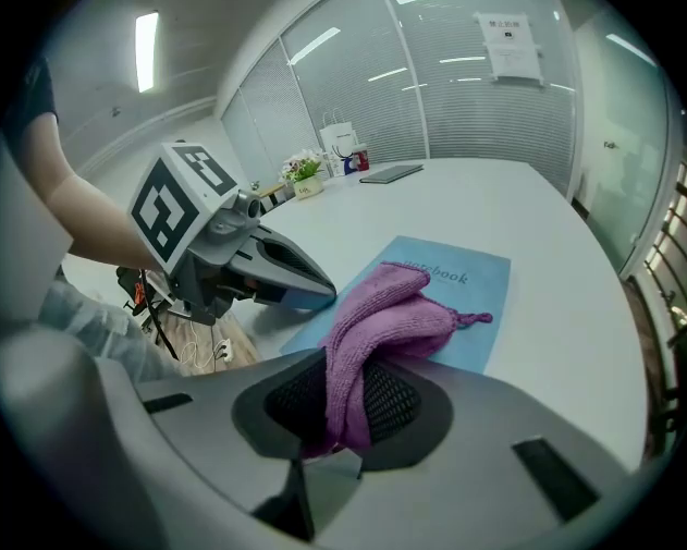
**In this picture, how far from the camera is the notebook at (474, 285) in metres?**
0.130 metres

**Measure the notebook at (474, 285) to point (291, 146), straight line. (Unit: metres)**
2.437 metres

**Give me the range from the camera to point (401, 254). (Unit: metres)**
0.198 metres

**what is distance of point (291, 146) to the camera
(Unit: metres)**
1.731 metres

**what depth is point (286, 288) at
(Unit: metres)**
0.135 metres

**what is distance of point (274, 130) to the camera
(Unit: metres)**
1.665 metres

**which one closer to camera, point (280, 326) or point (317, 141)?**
point (280, 326)

